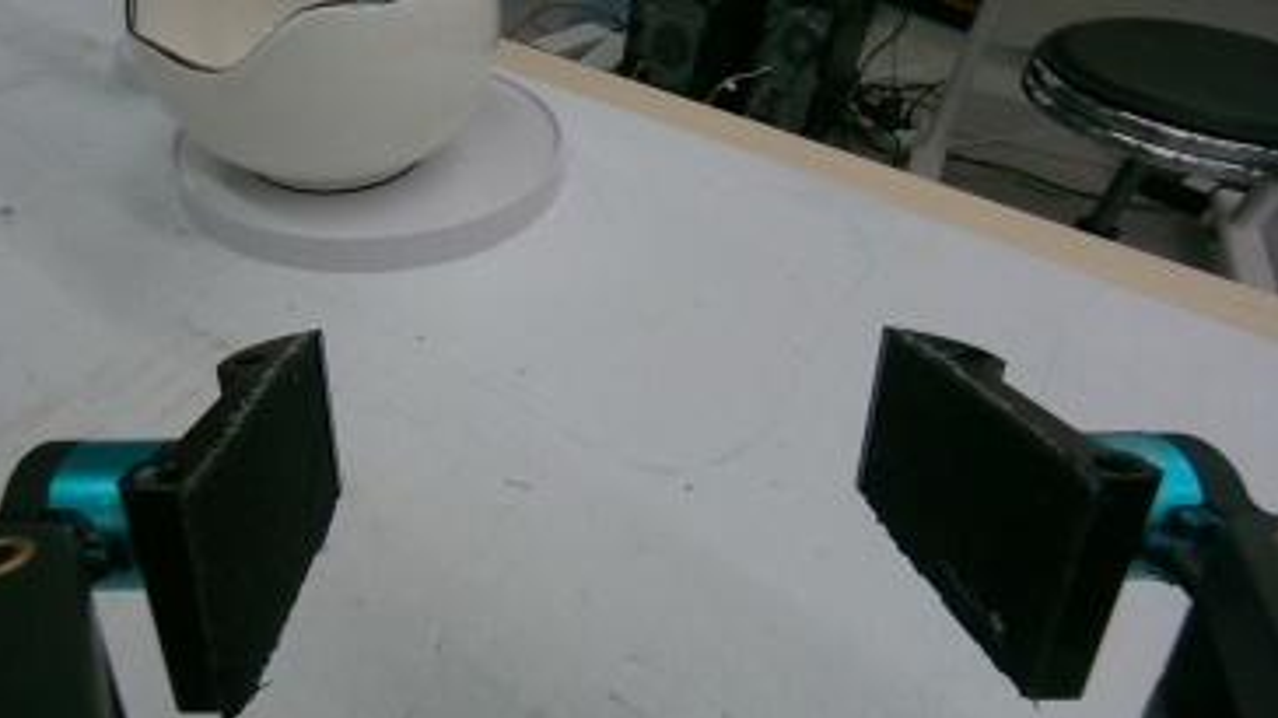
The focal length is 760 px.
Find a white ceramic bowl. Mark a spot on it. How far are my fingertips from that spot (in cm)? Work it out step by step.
Where the fingertips would meet: pixel (597, 478), depth ≈ 11.2 cm
White ceramic bowl: pixel (313, 89), depth ≈ 24.1 cm
Ahead = object depth − fingertip depth = 24.1 − 11.2 = 12.9 cm
Right of the fingertips ≈ -8.0 cm
Down from the fingertips ≈ -11.4 cm
Distance = √(ahead² + right² + down²) = √(12.9² + (-8.0)² + (-11.4)²) = 19.0 cm
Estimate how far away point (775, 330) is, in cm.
26.7
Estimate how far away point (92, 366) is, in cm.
24.3
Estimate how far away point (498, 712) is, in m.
0.17
